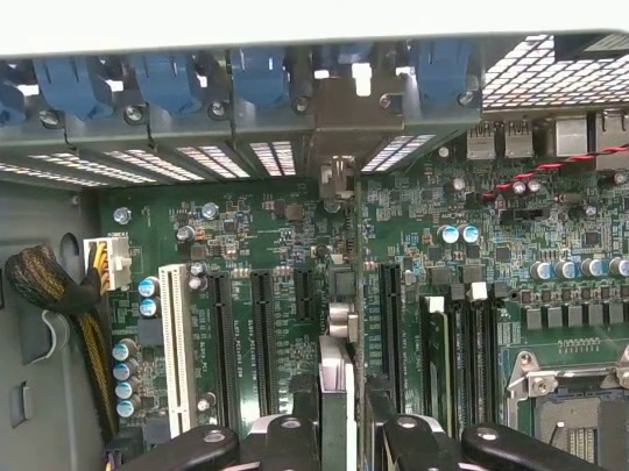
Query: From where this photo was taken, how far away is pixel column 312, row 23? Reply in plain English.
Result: The camera is separated from pixel column 312, row 23 by 0.072 meters.
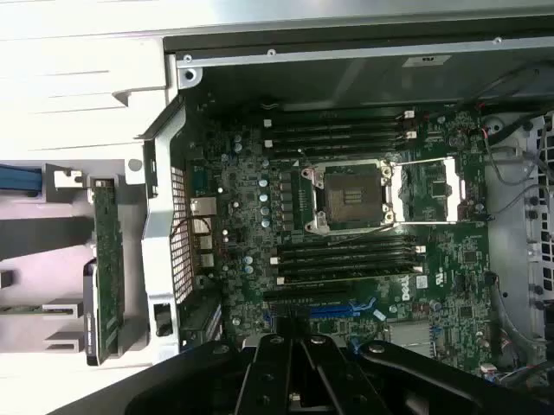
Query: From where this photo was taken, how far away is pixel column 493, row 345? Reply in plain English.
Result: The camera is separated from pixel column 493, row 345 by 0.361 meters.
